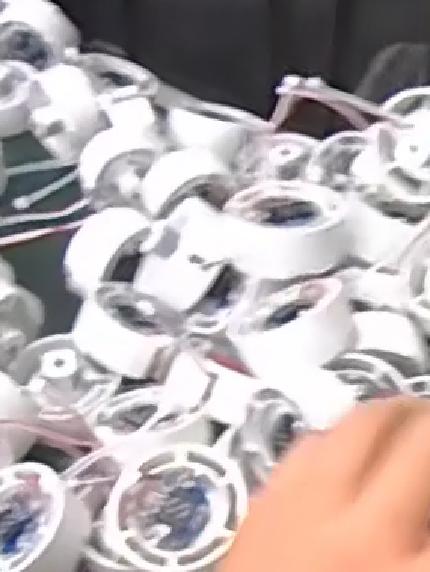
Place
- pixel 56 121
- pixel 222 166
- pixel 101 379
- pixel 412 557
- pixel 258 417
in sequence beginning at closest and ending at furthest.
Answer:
pixel 412 557 < pixel 258 417 < pixel 101 379 < pixel 222 166 < pixel 56 121

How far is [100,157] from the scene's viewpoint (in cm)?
55.3

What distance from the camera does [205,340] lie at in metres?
0.453

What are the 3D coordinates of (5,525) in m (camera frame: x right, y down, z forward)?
(-0.088, 0.101, 0.384)

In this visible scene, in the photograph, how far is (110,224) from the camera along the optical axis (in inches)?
19.94

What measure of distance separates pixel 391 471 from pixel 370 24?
1.187ft

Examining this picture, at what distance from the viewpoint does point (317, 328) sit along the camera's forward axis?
0.404 m

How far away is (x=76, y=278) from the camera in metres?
0.493

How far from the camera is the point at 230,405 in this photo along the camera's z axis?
417mm

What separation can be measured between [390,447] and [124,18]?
0.459m

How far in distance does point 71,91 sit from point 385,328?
26.3 centimetres

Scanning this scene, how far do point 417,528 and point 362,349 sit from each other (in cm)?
18.1

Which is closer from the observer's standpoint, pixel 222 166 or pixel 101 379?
pixel 101 379

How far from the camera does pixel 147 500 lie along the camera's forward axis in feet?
1.194

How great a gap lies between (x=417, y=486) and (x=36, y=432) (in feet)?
0.730

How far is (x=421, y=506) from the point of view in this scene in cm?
25.3

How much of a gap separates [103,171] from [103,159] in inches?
0.44

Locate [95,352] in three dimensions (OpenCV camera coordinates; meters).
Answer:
(-0.060, 0.033, 0.464)

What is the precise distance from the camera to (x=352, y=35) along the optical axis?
557 millimetres

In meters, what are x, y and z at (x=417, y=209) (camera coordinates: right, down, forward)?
(0.101, -0.038, 0.473)

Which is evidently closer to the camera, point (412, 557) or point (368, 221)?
point (412, 557)

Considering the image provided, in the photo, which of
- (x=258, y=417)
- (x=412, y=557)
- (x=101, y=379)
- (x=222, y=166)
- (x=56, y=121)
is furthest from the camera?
(x=56, y=121)

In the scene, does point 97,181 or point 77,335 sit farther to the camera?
point 97,181
